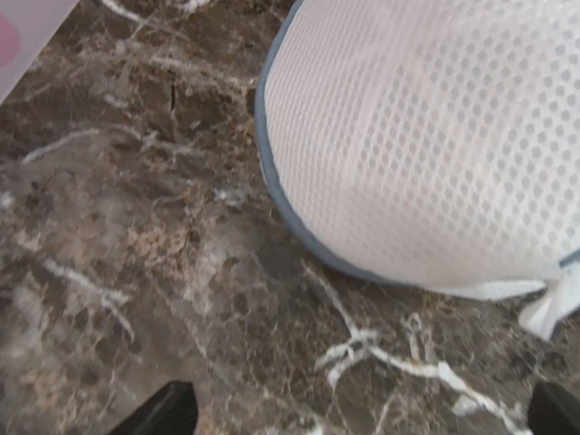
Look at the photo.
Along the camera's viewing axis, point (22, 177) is 224 millimeters out.
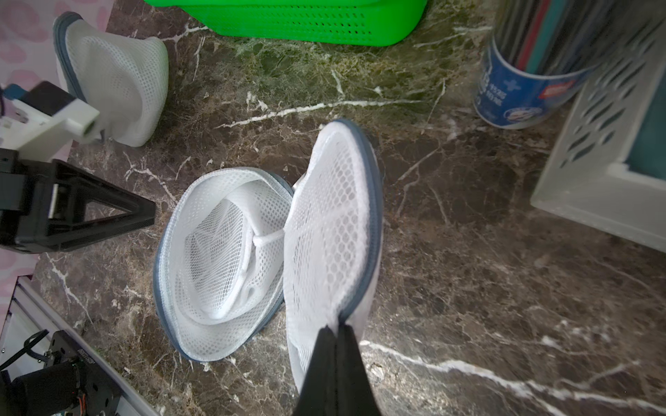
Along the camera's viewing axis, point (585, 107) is 167 millimeters out.
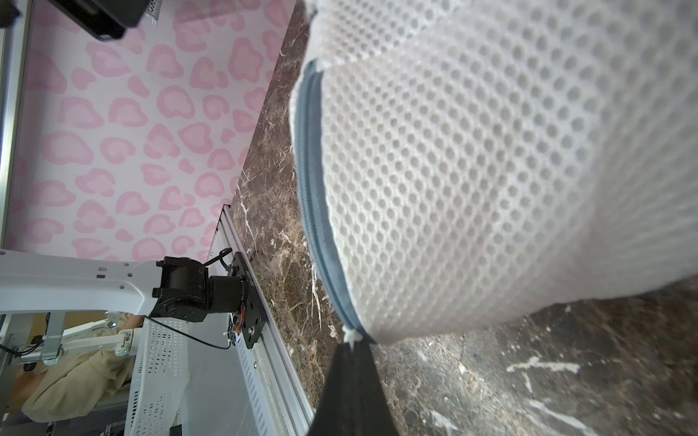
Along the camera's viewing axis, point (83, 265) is 312 millimeters out.
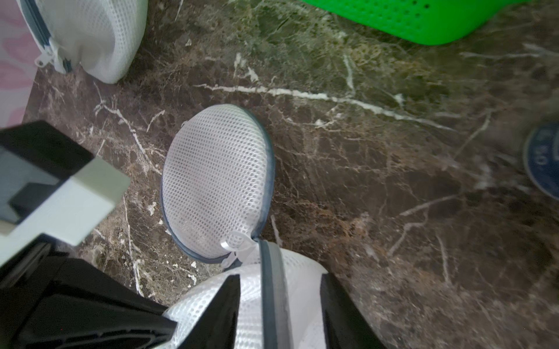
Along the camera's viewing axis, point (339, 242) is 187 millimeters out.
